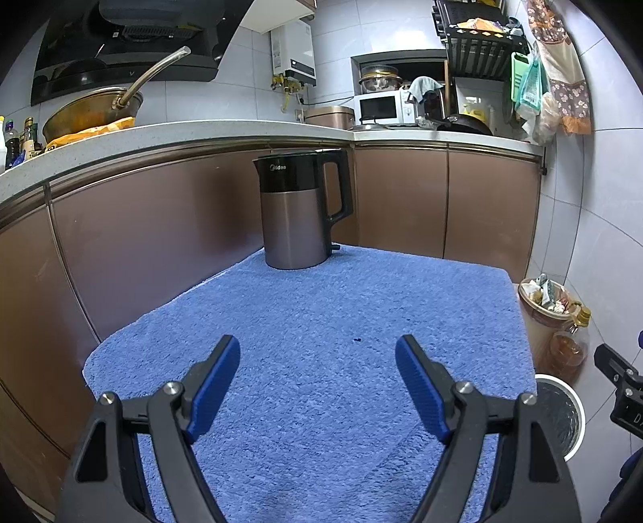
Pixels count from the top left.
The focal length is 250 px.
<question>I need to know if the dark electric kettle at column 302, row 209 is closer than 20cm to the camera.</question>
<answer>no</answer>
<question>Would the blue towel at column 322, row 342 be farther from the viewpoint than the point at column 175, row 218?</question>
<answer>no</answer>
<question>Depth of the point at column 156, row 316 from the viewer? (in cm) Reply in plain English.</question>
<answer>The distance between the lens and the point at column 156, row 316 is 37.8cm.</answer>
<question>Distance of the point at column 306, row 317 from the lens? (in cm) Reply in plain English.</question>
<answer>The camera sees the point at column 306, row 317 at a depth of 36.2cm.</answer>
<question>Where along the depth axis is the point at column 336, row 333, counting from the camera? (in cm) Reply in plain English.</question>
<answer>Relative to the camera, the point at column 336, row 333 sits at a depth of 32.3cm.</answer>
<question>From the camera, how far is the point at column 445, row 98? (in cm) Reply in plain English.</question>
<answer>The point at column 445, row 98 sits 106.7cm from the camera.</answer>
